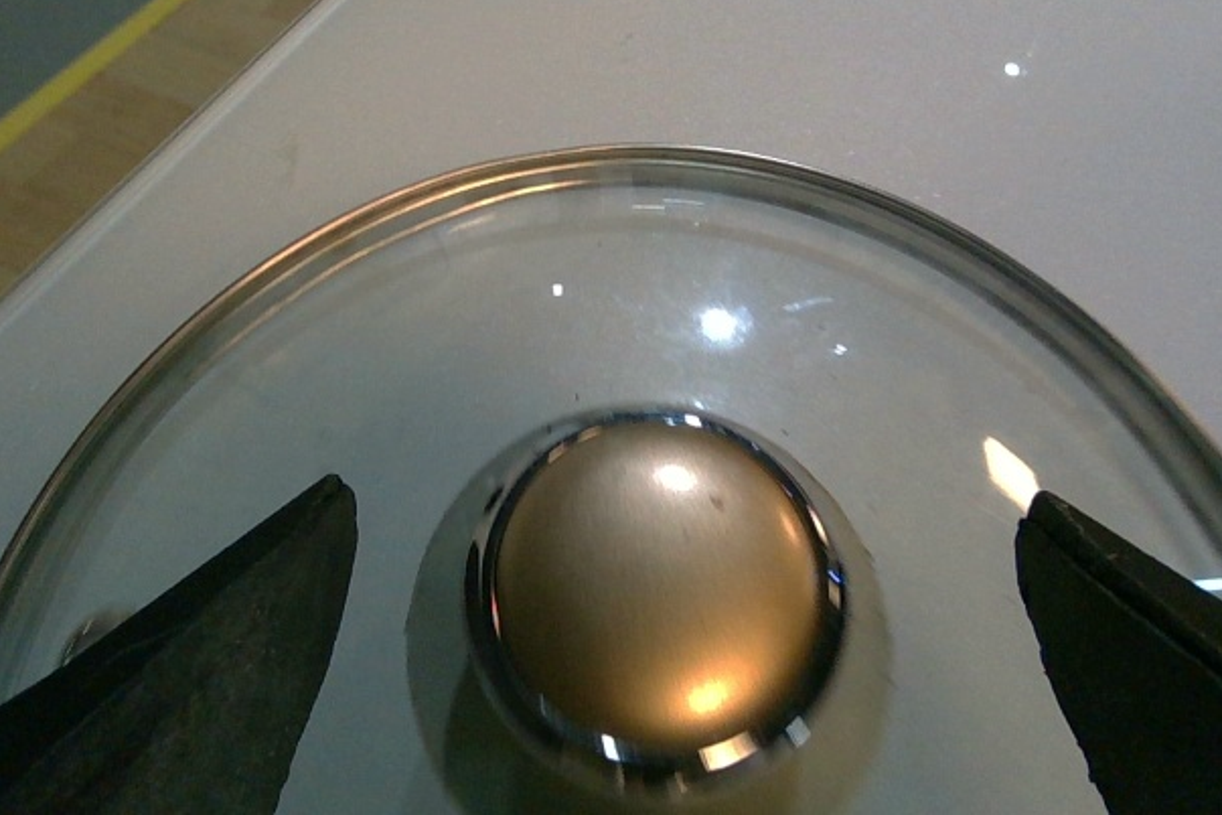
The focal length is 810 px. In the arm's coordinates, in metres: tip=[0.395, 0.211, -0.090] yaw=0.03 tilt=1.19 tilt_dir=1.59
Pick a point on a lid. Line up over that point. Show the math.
Lid: at (501, 307)
Where the gripper would land: (680, 510)
Error right in the picture ≈ -0.034 m
Error up in the picture ≈ 0.086 m
Picture right, in the arm's axes = (cos(yaw), sin(yaw)) = (cos(0.03), sin(0.03)) = (1.000, 0.030)
Picture up, in the arm's axes = (-sin(yaw), cos(yaw)) = (-0.030, 1.000)
Move = error right × picture right + error up × picture up = -0.034 × (1.000, 0.030) + 0.086 × (-0.030, 1.000) = (-0.037, 0.085) m
New position = tip + move = (0.395, 0.211) + (-0.037, 0.085) = (0.358, 0.296) m
Distance to move = √((-0.037)² + 0.085²) = 0.093 m
Lined up to begin with (within 0.02 m)? 0.093 ≥ 0.02, so no
